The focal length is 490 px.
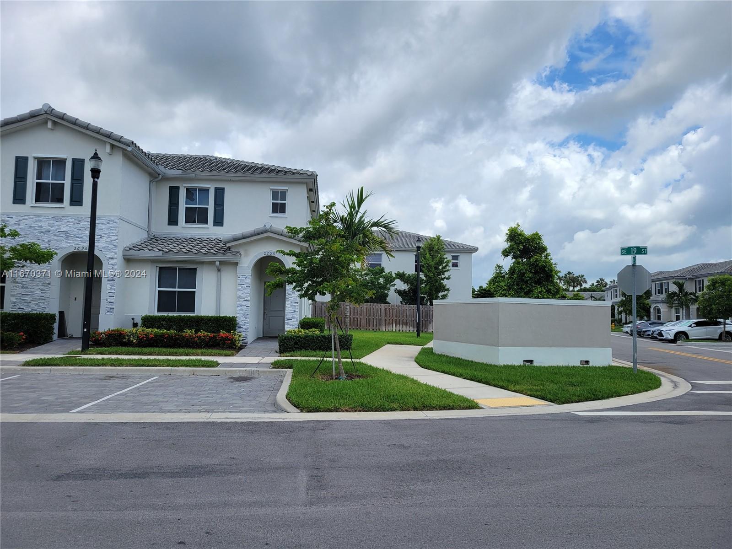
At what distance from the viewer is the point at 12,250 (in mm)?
14617

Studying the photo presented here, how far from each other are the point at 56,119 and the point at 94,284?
6.01 m

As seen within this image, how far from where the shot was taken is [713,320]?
35.7 meters

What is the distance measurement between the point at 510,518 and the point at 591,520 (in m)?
0.71

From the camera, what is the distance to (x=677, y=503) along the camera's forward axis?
4738 millimetres

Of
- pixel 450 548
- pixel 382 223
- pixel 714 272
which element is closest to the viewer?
pixel 450 548

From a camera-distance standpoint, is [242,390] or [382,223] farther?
[382,223]

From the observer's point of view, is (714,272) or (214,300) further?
(714,272)

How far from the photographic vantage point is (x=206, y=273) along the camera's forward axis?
18.2 metres

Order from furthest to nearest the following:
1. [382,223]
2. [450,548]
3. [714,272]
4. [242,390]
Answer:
[714,272], [382,223], [242,390], [450,548]

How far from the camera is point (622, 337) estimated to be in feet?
129

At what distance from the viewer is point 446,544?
3863mm

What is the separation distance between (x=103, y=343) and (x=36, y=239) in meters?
4.66

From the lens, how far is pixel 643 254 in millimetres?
13445

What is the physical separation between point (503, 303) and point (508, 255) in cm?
1043

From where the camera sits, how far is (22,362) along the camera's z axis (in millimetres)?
12969

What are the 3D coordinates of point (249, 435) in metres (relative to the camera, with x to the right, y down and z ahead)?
(-1.65, 2.27, 6.92)

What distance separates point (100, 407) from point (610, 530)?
26.1 ft

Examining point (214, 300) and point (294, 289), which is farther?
point (214, 300)

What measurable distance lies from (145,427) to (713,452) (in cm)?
793

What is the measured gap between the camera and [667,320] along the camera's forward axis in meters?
61.3

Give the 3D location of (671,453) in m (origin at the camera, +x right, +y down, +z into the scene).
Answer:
(4.02, 2.36, 6.44)

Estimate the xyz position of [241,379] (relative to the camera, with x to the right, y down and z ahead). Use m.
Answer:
(-3.00, 2.54, 11.77)
